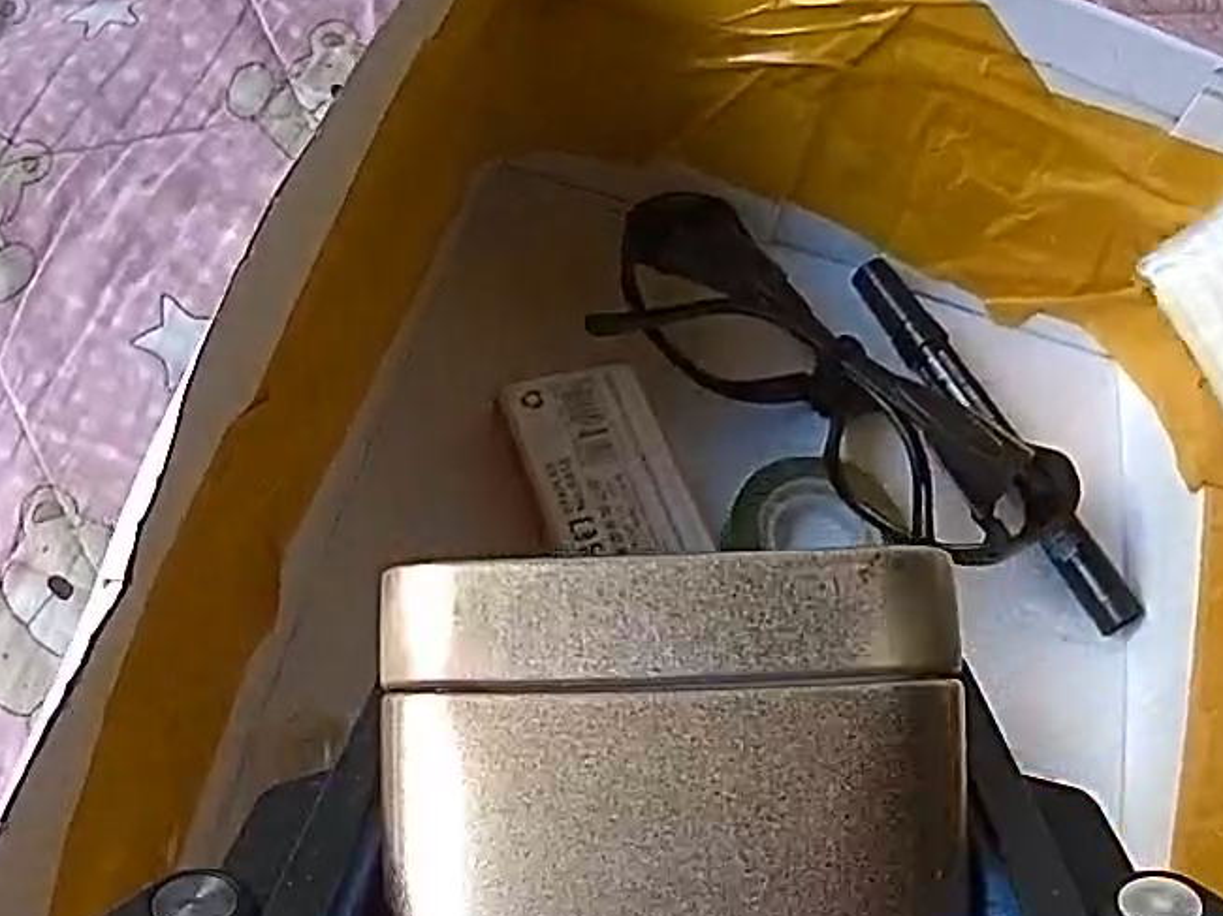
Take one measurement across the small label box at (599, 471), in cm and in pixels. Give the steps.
Actual span ≈ 3.8 cm
Edge pixels: (534, 496), (668, 445)
Span in pixels = sqrt((668 - 534)^2 + (496 - 445)^2) = 143 px
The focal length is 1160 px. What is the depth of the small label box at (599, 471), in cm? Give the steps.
Depth = focal length * actual span / span in pixels = 1160 * 3.8 / 143 = 30.8 cm
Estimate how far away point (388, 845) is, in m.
0.08
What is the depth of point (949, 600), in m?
0.09
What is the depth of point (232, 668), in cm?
22.3
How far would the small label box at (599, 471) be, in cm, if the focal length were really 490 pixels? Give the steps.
Depth = focal length * actual span / span in pixels = 490 * 3.8 / 143 = 13.0 cm
